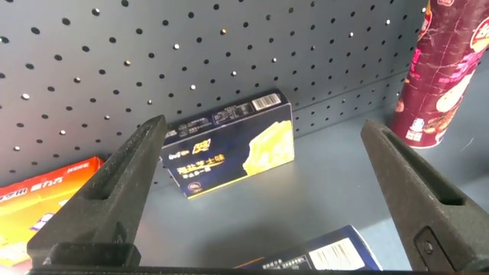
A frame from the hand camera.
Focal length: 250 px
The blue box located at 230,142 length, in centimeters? 16.8cm
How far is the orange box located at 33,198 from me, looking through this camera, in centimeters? 27.6cm
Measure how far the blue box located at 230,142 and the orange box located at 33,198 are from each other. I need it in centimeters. 23.1cm
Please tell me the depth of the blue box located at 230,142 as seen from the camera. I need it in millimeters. 316mm
